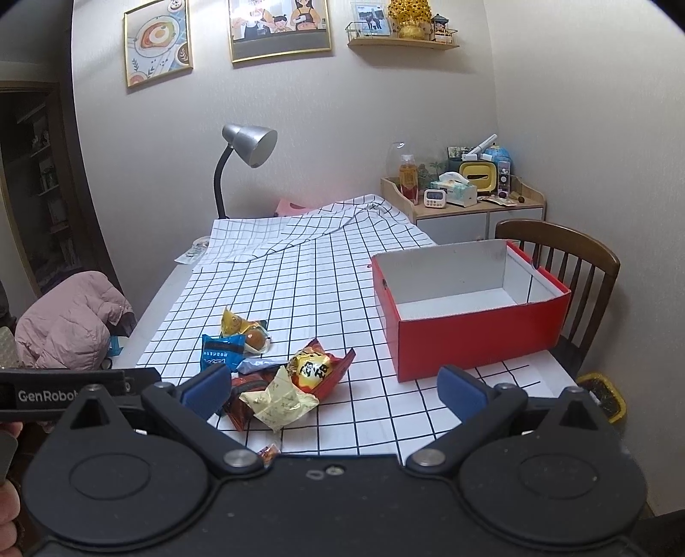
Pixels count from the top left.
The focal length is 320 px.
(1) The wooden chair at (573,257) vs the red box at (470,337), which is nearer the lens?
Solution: the red box
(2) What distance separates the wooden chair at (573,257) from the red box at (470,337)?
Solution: 75.8 centimeters
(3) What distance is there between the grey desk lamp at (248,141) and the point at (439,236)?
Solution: 68.7 centimeters
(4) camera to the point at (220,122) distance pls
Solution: 104.0 centimeters
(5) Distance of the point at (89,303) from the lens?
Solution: 93.7 centimeters
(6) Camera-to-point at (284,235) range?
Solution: 103.0 centimeters
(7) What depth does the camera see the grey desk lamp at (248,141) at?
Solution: 85.6 centimeters
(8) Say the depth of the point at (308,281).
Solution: 74.1 centimeters
